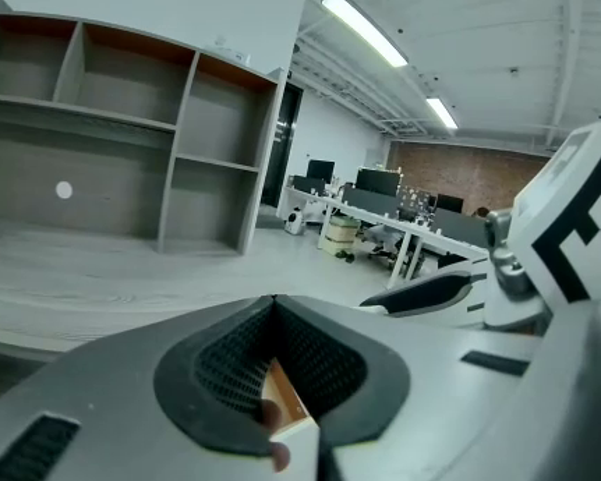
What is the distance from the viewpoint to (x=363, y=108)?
3.75 metres

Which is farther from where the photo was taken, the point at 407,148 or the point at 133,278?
the point at 407,148

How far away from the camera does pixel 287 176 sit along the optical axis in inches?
143.49

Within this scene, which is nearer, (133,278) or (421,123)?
(133,278)

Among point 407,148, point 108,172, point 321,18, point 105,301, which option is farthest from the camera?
point 407,148

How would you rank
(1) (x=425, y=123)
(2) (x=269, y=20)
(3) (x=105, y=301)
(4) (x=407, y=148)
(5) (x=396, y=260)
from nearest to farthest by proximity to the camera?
1. (3) (x=105, y=301)
2. (2) (x=269, y=20)
3. (5) (x=396, y=260)
4. (1) (x=425, y=123)
5. (4) (x=407, y=148)

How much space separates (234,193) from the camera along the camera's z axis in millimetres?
691

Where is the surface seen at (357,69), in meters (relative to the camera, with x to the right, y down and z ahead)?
(0.949, -2.462, 2.450)

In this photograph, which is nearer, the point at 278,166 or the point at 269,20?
the point at 269,20

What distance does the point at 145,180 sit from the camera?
499 millimetres

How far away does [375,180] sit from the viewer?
2.50m

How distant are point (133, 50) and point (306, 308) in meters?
0.72

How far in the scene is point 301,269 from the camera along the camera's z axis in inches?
93.28

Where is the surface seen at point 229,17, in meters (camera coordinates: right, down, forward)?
(-0.206, -0.704, 0.408)

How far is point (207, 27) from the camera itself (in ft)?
1.28

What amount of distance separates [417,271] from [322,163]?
2149 mm

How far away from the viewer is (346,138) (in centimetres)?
409.8

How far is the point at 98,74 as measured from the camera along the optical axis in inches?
11.33

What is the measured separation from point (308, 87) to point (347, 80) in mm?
861

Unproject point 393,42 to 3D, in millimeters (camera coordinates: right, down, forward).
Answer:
(975, -1777, 1384)

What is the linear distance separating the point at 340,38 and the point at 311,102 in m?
1.54

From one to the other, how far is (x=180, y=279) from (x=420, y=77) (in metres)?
3.72

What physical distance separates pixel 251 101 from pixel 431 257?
15.438 feet
